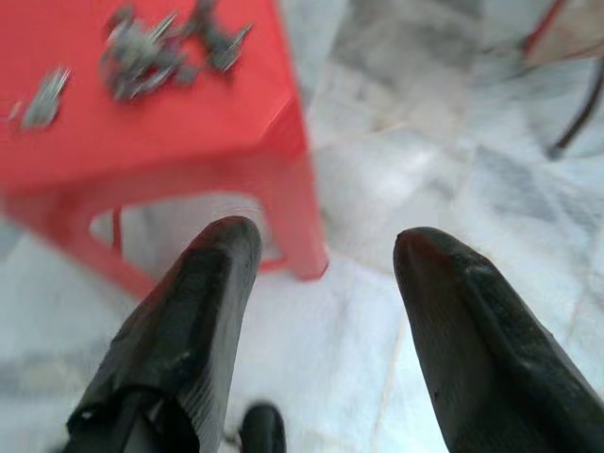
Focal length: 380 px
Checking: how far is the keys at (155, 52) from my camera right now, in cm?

about 28.4 cm

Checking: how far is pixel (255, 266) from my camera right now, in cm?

about 10.1 cm

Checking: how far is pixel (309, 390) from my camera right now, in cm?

about 62.9 cm

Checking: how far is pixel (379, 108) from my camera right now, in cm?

about 80.4 cm

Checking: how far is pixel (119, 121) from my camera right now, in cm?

about 27.4 cm

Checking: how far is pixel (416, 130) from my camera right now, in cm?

about 78.8 cm

